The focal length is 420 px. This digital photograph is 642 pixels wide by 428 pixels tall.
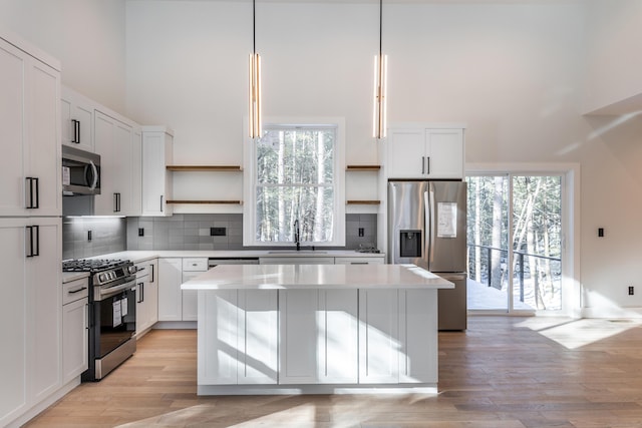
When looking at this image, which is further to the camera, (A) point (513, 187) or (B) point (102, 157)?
(A) point (513, 187)

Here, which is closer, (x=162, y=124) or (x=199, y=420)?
(x=199, y=420)

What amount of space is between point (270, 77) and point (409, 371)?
3923 mm

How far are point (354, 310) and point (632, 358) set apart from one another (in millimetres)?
2854

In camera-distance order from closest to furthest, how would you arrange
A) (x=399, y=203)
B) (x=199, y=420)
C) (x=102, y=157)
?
(x=199, y=420) → (x=102, y=157) → (x=399, y=203)

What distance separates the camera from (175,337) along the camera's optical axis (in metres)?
4.58

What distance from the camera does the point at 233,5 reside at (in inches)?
211

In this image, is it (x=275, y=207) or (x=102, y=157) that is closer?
(x=102, y=157)

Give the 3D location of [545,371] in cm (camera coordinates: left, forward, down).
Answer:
(-189, 355, 133)

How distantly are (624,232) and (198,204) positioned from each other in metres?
5.51

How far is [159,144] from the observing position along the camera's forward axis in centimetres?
504

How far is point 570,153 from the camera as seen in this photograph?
5.46 m

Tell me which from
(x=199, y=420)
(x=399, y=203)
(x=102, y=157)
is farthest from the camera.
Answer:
(x=399, y=203)

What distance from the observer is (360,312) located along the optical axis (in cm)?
304

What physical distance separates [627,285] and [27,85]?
6.65m

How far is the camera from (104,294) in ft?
11.2

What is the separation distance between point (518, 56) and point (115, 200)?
5.16m

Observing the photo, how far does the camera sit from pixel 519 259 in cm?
552

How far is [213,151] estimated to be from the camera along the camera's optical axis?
5391mm

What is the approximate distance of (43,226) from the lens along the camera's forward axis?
2.74 metres

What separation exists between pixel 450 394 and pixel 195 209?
3.72 metres

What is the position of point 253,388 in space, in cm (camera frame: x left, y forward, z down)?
(50, 308, 128)

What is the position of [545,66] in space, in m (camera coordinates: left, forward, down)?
(-2.91, 5.47, -1.92)
